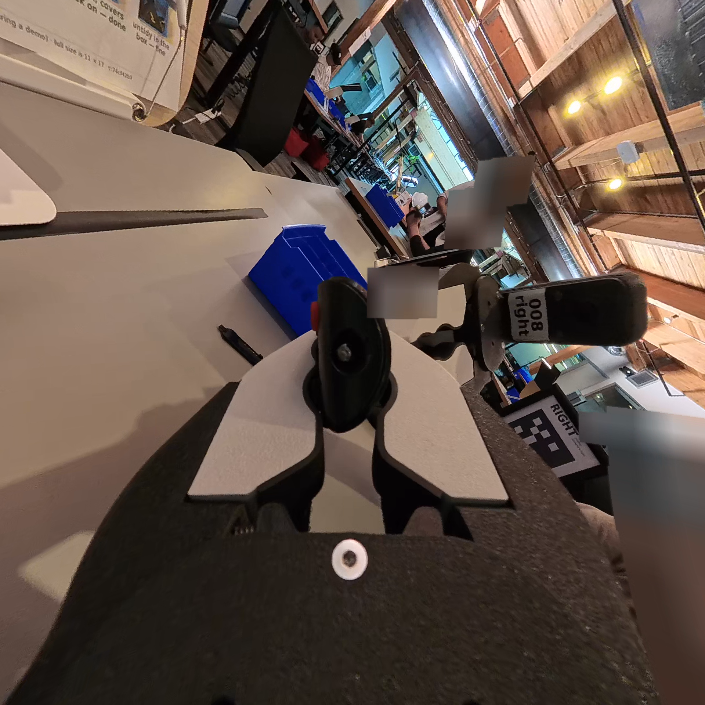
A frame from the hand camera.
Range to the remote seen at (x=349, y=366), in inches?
3.2 inches
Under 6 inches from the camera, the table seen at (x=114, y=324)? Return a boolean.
False
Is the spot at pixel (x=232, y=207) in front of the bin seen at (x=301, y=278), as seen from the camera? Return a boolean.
False
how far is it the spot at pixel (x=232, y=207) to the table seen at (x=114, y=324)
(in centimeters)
38.7 centimeters
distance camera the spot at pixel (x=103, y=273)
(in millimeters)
283 millimeters
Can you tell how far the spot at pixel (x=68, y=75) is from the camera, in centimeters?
17.9 centimeters
